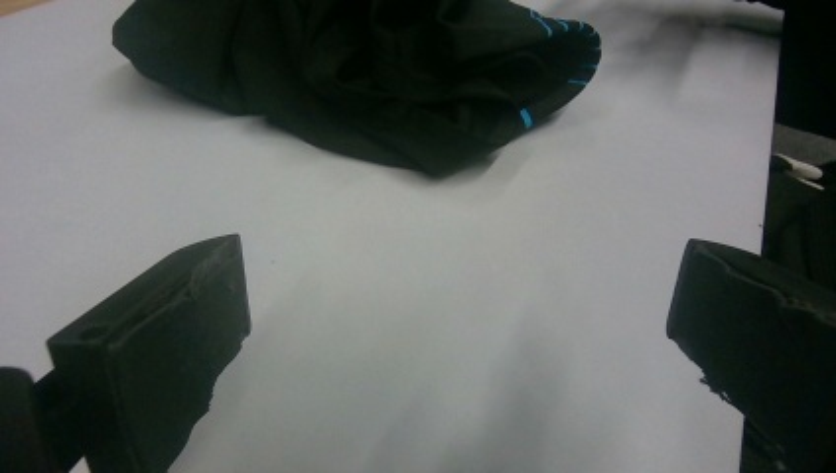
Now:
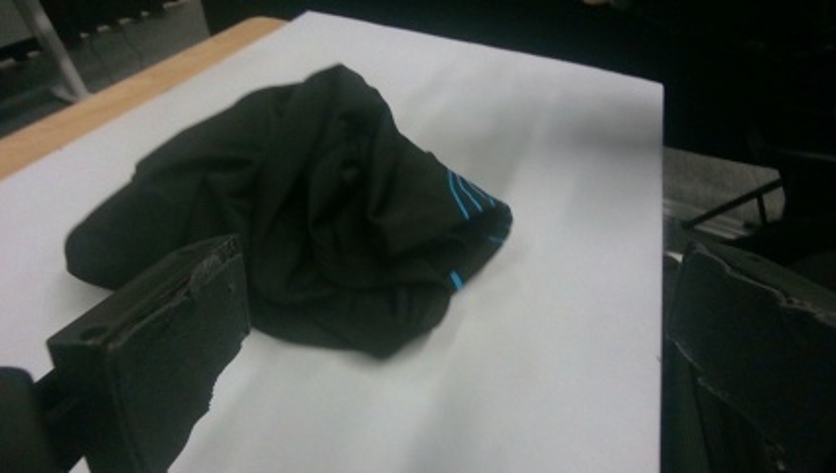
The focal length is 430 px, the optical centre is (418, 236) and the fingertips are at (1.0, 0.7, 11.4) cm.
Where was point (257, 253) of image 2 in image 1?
[308, 45]
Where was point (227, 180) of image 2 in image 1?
out of view
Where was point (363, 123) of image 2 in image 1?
out of view
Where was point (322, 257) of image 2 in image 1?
[380, 59]
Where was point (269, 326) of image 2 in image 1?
[312, 133]
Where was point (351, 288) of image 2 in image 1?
[409, 100]
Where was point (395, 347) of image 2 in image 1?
[450, 170]
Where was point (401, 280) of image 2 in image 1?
[465, 94]
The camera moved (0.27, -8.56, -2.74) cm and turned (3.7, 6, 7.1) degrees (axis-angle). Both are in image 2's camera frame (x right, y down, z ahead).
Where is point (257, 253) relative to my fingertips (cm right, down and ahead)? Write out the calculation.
Match in image 1: (308, 45)
Lens distortion: small
Corrected for the turn = (308, 45) rotated by (-3.7, -6, -7.1) degrees = (240, 89)
Shift in y = 89 − 253 = -164 px
Pixels from centre = 89 − 236 = -147 px
Depth = (focal length × move down − pixels from centre × move ahead) / shift = (430 × (-8.56) − (-147) × (-2.74)) / (-164) = (-3680.8 − 402.78) / (-164) = -4083.58 / (-164) = 24.9 cm
Right of the camera = (x − centre x) × depth / focal length = (257 − 418) × 24.9 / 430 = -9.3 cm
Down from the camera = (y − centre y) × depth / focal length = (253 − 236) × 24.9 / 430 = 1.0 cm
Offset = (right, down, depth) − fingertips = (-9.3, 1.0, 24.9) − (1.0, 0.7, 11.4) = (-10.3, 0.3, 13.5) cm
If I closed now, would that point be between the fingertips? no
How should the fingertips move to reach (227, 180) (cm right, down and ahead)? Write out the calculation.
Match in image 1: out of view, so can't triangulate
Depth ≈ 25.4 cm
Right of the camera = (x − centre x) × depth / focal length = (227 − 418) × 25.4 / 430 = -11.3 cm
Down from the camera = (y − centre y) × depth / focal length = (180 − 236) × 25.4 / 430 = -3.3 cm
Offset = (right, down, depth) − fingertips = (-11.3, -3.3, 25.4) − (1.0, 0.7, 11.4) = (-12.3, -4.0, 14.0) cm
If I closed now, would that point be between the fingertips? no
